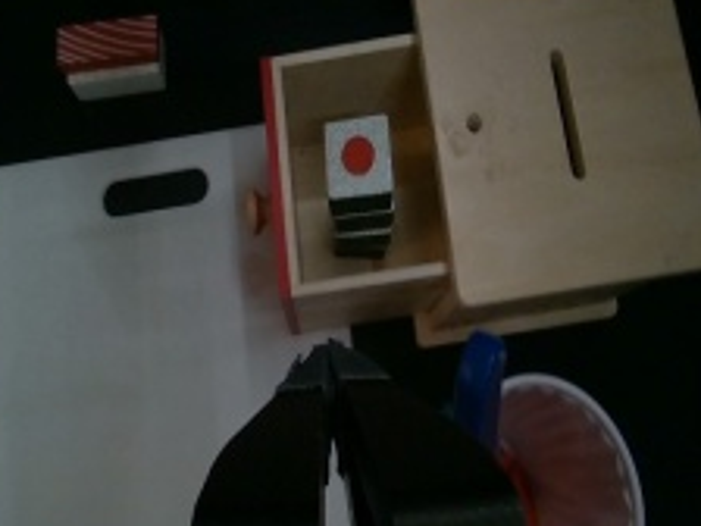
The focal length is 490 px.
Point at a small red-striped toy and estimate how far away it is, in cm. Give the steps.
Location: (111, 48)
Endpoints: (57, 65), (160, 52)
Size in the image = √((160 - 57)² + (65 - 52)²) = 104 px
Real size ≈ 7.2 cm
Distance = focal length × real size / size in the image = 490 × 7.2 / 104 = 33.9 cm
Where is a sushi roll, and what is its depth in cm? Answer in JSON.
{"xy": [358, 180], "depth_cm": 27.0}
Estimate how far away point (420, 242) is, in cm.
35.2
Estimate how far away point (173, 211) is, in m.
0.357
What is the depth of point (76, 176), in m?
0.357
